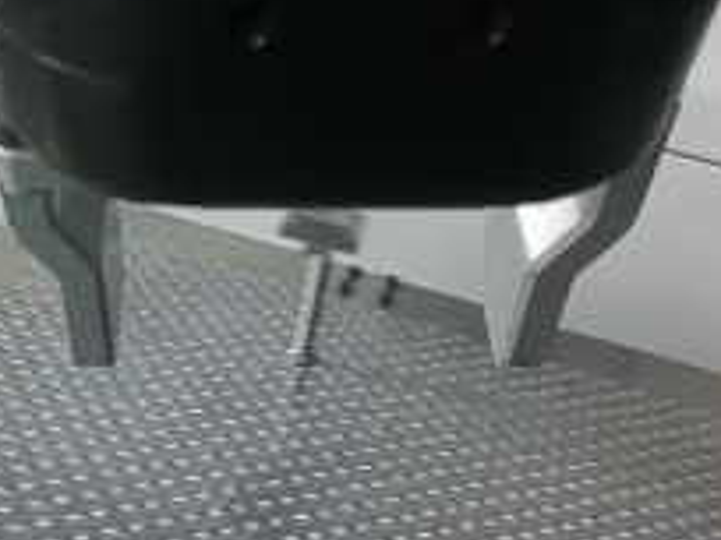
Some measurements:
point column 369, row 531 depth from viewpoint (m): 0.549
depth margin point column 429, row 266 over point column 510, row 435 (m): 0.651
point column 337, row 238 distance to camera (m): 0.595
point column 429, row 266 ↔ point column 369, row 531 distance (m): 0.781
